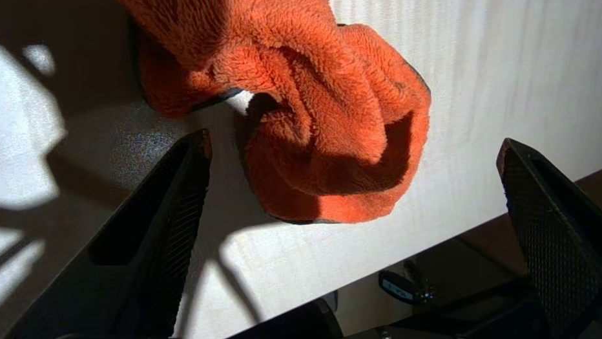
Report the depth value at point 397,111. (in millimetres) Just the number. 158
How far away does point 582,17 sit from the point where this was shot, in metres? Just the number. 0.290
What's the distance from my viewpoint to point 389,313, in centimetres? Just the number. 45.2
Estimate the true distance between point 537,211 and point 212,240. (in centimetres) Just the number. 16.5
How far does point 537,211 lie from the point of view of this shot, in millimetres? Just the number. 97
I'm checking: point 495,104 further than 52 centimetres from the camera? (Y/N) N
